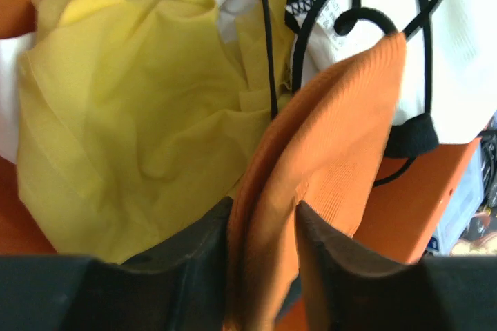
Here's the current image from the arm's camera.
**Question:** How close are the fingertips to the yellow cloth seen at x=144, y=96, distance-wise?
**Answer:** 86 millimeters.

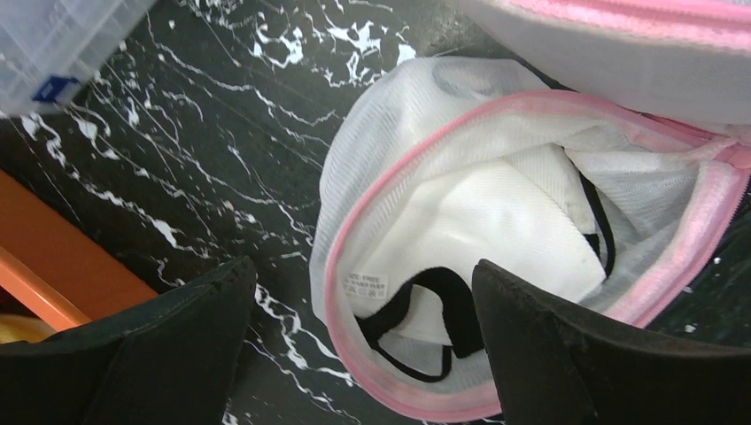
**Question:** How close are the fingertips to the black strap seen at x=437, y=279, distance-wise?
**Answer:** 76 millimeters.

